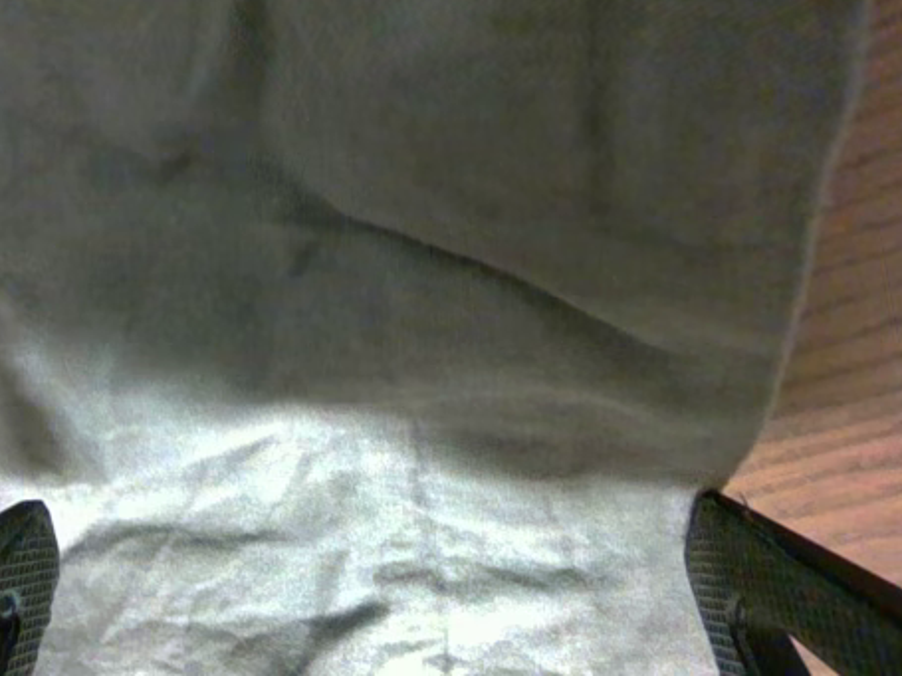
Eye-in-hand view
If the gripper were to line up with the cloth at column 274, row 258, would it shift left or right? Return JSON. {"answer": "left"}
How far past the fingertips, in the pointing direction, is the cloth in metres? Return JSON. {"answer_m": 0.022}
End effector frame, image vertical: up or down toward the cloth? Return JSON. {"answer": "up"}
